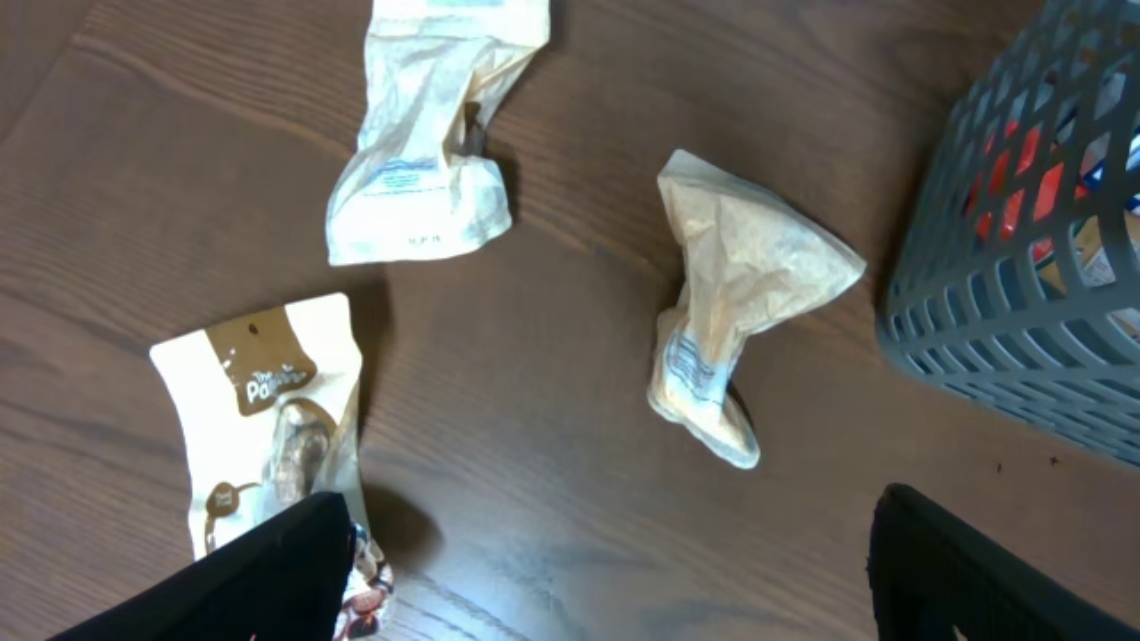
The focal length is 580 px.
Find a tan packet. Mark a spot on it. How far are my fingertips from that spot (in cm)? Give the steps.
Where the fingertips would meet: at (568, 526), depth ≈ 9.5 cm
Tan packet: at (259, 373), depth ≈ 38.6 cm
Ahead = object depth - fingertip depth = 38.6 - 9.5 = 29.1 cm
Right of the fingertips ≈ -21.1 cm
Down from the fingertips ≈ 0.1 cm
Straight-line distance = sqrt(ahead^2 + right^2 + down^2) = sqrt(29.1^2 + (-21.1)^2 + 0.1^2) = 35.9 cm
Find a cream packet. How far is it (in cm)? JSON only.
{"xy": [770, 266], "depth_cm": 38.3}
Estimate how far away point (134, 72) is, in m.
0.451
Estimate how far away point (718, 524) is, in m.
0.385
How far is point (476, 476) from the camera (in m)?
0.391
